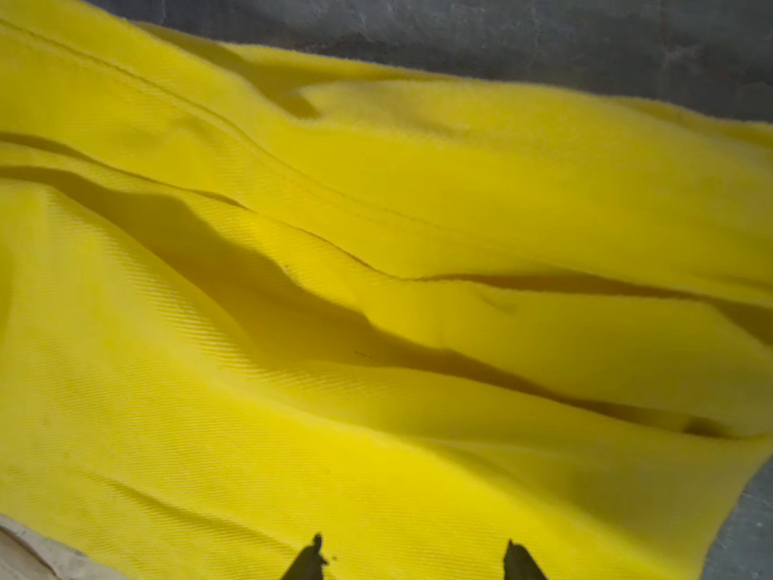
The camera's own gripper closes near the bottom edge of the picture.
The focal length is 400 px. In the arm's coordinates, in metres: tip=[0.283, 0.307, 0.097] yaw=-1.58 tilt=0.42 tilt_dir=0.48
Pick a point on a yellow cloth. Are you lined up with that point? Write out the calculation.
Yellow cloth: at (356, 264)
Where the gripper would land: (436, 484)
Error right in the picture ≈ -0.032 m
Error up in the picture ≈ 0.074 m
Picture right, in the arm's axes = (cos(yaw), sin(yaw)) = (cos(-1.58), sin(-1.58)) = (-0.009, -1.000)
Picture up, in the arm's axes = (-sin(yaw), cos(yaw)) = (1.000, -0.009)
Move = error right × picture right + error up × picture up = -0.032 × (-0.009, -1.000) + 0.074 × (1.000, -0.009) = (0.074, 0.031) m
Target = tip + move = (0.283, 0.307) + (0.074, 0.031) = (0.357, 0.338) m
Distance to move = √(0.074² + 0.031²) = 0.080 m
Lined up (within 0.02 m)? 0.080 ≥ 0.02, so no
